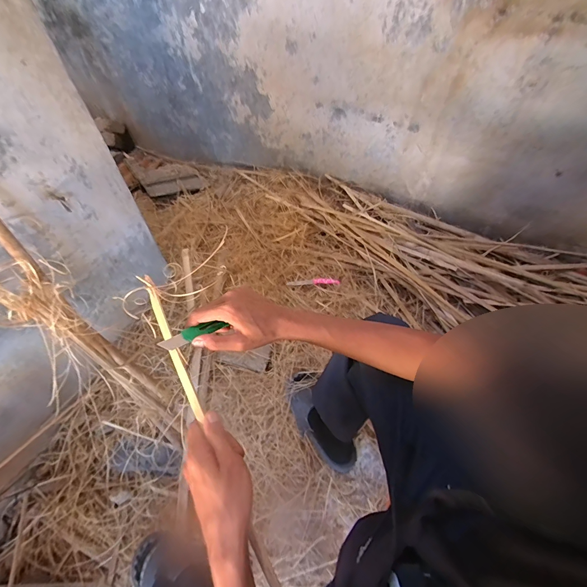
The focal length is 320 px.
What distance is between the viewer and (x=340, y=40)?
1.016 meters

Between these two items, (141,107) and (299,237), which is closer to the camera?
(299,237)

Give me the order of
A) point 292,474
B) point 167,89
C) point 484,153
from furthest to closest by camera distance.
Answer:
1. point 167,89
2. point 484,153
3. point 292,474

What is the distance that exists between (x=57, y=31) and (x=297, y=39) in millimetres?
1076

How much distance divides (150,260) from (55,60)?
1.865 ft

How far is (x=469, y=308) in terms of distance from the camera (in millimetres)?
1082

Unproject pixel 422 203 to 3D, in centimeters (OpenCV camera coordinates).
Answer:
(52.9, -37.2, 132.1)

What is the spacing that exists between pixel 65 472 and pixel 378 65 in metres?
1.522

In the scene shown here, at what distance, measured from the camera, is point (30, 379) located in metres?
0.784

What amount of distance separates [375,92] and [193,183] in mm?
863

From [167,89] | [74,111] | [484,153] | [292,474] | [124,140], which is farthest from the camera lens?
[124,140]

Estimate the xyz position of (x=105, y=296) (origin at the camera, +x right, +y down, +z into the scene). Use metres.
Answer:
(-0.540, 0.007, 0.920)

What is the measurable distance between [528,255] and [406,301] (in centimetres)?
54.9

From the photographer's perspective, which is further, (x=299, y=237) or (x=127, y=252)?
(x=299, y=237)

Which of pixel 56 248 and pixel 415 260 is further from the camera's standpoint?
pixel 415 260

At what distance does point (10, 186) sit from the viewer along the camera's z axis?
615 millimetres

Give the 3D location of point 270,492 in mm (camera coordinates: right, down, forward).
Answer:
(-61, 521, 840)

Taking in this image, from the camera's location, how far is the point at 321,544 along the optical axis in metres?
0.777

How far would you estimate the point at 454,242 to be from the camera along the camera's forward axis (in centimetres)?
119.7

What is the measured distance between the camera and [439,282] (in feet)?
3.639

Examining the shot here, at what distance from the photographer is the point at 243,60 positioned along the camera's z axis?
1.157 m

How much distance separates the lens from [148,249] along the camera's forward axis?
40.80 inches

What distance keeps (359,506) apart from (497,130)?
4.162 feet
